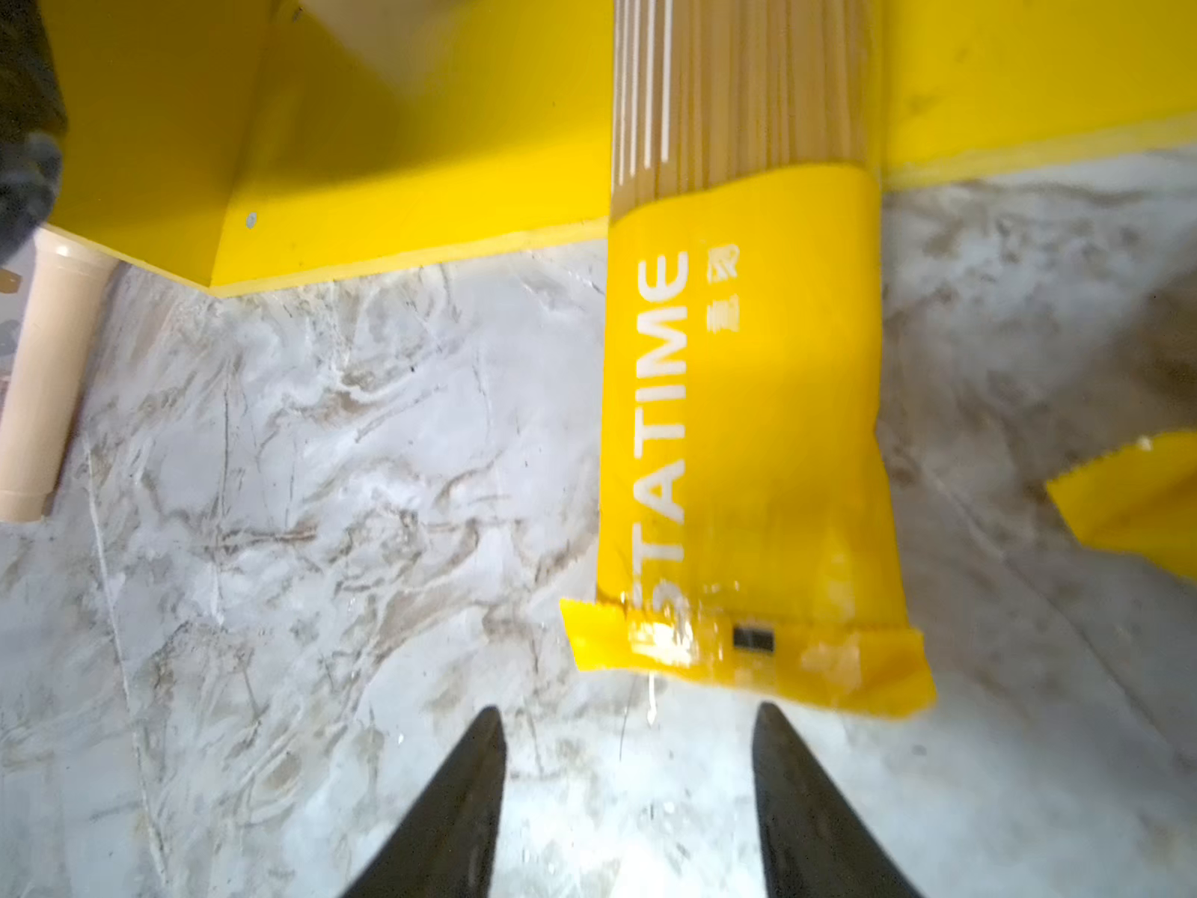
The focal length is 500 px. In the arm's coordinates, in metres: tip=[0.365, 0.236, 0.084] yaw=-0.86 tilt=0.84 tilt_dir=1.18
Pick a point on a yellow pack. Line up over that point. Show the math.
Yellow pack: at (752, 590)
Spot straight below the gripper: (693, 692)
Error right in the picture ≈ 0.017 m
Error up in the picture ≈ 0.023 m
Picture right, in the arm's axes = (cos(yaw), sin(yaw)) = (cos(-0.86), sin(-0.86)) = (0.652, -0.758)
Picture up, in the arm's axes = (-sin(yaw), cos(yaw)) = (0.758, 0.652)
Move = error right × picture right + error up × picture up = 0.017 × (0.652, -0.758) + 0.023 × (0.758, 0.652) = (0.029, 0.002) m
Goal = tip + move = (0.365, 0.236) + (0.029, 0.002) = (0.394, 0.238) m
Length of the move = √(0.029² + 0.002²) = 0.029 m
Lined up before moving (within 0.02 m)? 0.029 ≥ 0.02, so no
